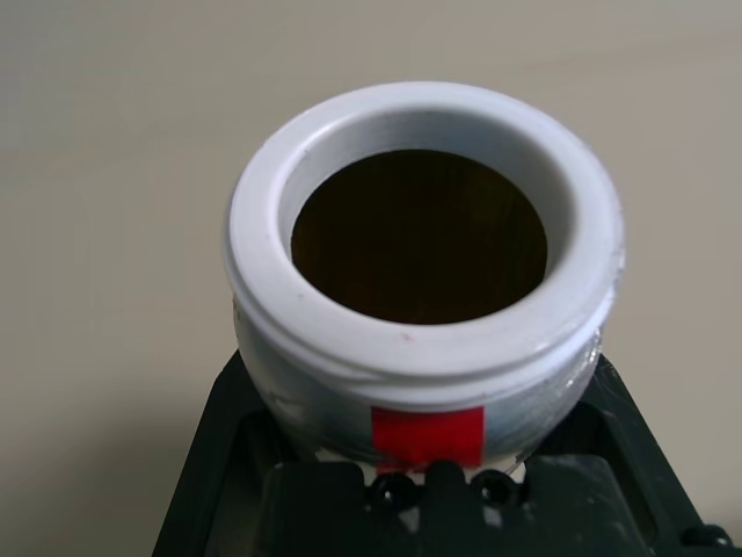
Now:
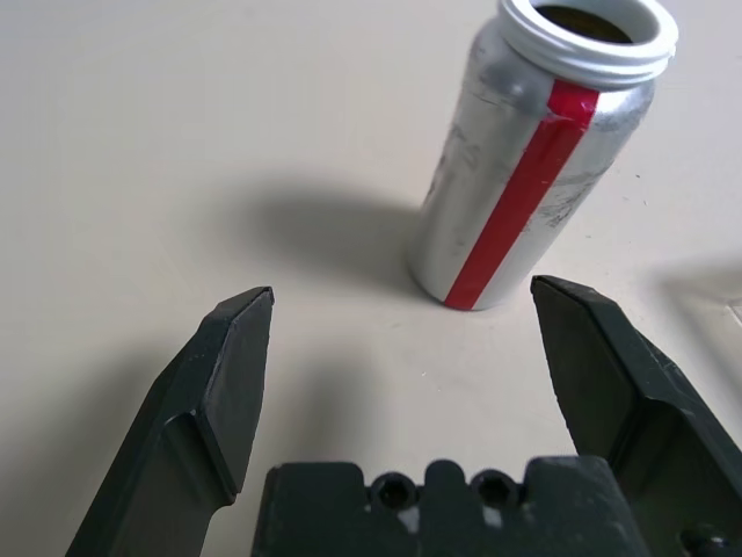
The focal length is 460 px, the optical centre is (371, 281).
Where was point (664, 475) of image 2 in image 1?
on the gripper
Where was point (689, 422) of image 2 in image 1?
on the gripper
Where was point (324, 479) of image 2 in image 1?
on the gripper
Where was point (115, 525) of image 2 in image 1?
on the gripper
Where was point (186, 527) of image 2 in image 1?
on the gripper
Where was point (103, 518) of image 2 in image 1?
on the gripper
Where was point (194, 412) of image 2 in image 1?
on the gripper
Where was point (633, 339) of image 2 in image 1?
on the gripper
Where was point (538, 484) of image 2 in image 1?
on the gripper
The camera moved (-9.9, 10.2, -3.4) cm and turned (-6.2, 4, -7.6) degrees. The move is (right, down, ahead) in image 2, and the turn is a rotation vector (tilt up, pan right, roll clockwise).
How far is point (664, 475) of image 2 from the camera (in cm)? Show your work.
In image 1: it moves with the camera, so can't triangulate
Depth ≈ 7.7 cm
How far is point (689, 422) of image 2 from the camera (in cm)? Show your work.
In image 1: it moves with the camera, so can't triangulate
Depth ≈ 7.2 cm
